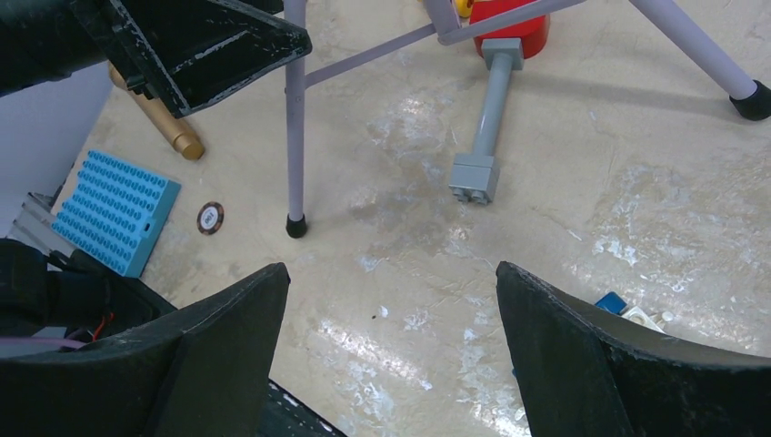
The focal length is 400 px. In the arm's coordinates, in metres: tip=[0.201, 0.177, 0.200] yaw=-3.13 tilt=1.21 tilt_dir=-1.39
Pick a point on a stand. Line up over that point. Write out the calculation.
Stand: at (747, 91)
Going straight down, the gripper lands at: (488, 334)
Offset right in the image ≈ 0.186 m
Offset up in the image ≈ 0.139 m
Image right, in the arm's axes = (cos(yaw), sin(yaw)) = (cos(-3.13), sin(-3.13)) = (-1.000, -0.012)
Image up, in the arm's axes = (-sin(yaw), cos(yaw)) = (0.012, -1.000)
Move = offset right × image right + offset up × image up = 0.186 × (-1.000, -0.012) + 0.139 × (0.012, -1.000) = (-0.184, -0.141) m
Goal = tip + move = (0.201, 0.177) + (-0.184, -0.141) = (0.017, 0.036) m
Length of the move = √((-0.184)² + (-0.141)²) = 0.232 m
Lined up already (within 0.02 m)? 0.232 ≥ 0.02, so no
